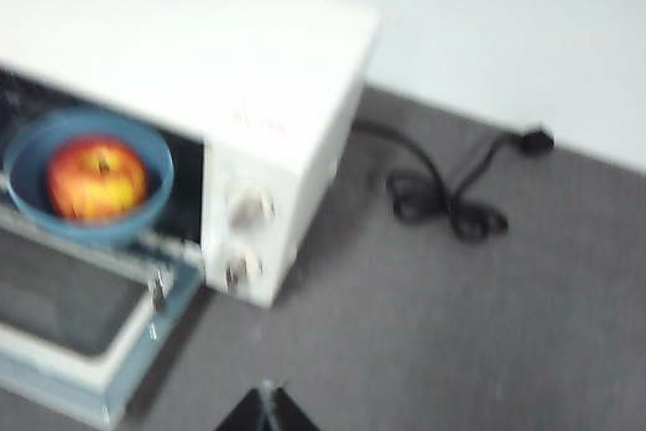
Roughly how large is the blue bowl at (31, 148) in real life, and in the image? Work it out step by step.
True span ≈ 12.1 cm
Edges: (6, 148), (167, 201)
Apparent span = sqrt((167 - 6)^2 + (201 - 148)^2) = 169 px
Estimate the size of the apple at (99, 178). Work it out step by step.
True span ≈ 6.8 cm
Edges: (47, 178), (146, 178)
Apparent span = 146 - 47 = 99 px
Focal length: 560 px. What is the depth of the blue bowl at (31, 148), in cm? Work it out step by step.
Depth = focal length * true span / apparent span = 560 * 12.1 / 169 = 40.1 cm
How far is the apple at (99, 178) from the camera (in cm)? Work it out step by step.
Depth = focal length * true span / apparent span = 560 * 6.8 / 99 = 38.5 cm
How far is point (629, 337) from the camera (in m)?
0.569
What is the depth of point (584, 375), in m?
0.538
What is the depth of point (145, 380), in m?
0.478
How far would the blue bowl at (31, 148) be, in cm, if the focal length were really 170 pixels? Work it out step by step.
Depth = focal length * true span / apparent span = 170 * 12.1 / 169 = 12.2 cm
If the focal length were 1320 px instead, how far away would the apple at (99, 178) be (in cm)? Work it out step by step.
Depth = focal length * true span / apparent span = 1320 * 6.8 / 99 = 90.7 cm
